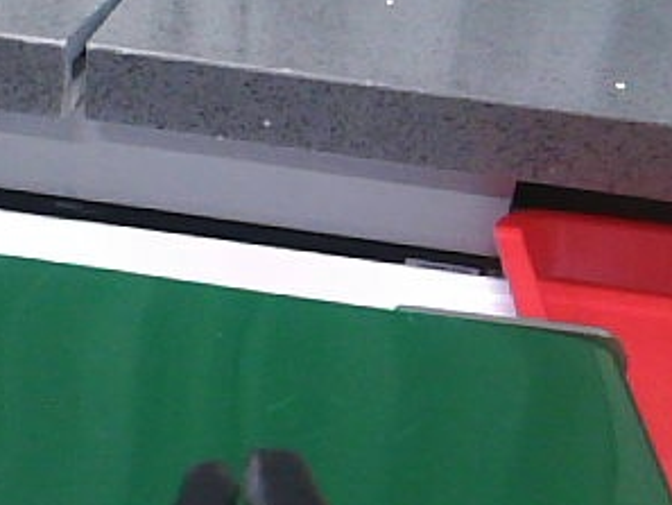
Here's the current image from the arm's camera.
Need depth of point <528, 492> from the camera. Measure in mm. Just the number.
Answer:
310
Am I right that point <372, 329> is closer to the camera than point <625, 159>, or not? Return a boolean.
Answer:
True
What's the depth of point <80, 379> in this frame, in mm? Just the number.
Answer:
323
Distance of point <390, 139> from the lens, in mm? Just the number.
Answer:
532
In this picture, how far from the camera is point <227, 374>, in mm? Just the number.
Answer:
337
